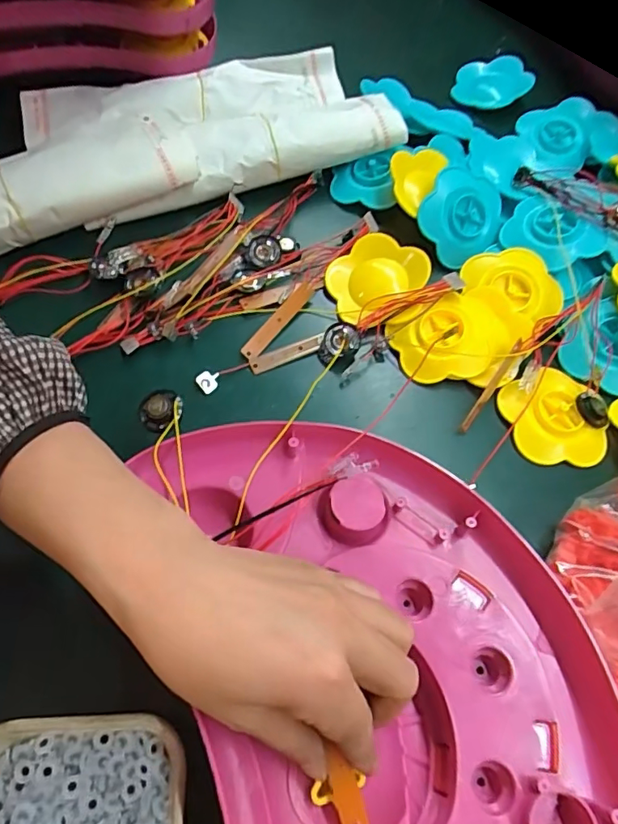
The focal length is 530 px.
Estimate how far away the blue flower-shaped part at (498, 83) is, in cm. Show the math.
Edge pixels: (450, 94), (535, 76)
True size ~ 9.2 cm
Size in the image = sqrt((535 - 450)**2 + (94 - 76)**2) = 87 px
Depth = focal length * true size / size in the image = 530 * 9.2 / 87 = 56.0 cm
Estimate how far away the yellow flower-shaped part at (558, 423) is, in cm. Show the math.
Edge pixels: (498, 392), (604, 458)
True size ~ 8.9 cm
Size in the image = sqrt((604 - 498)**2 + (458 - 392)**2) = 125 px
Depth = focal length * true size / size in the image = 530 * 8.9 / 125 = 37.7 cm
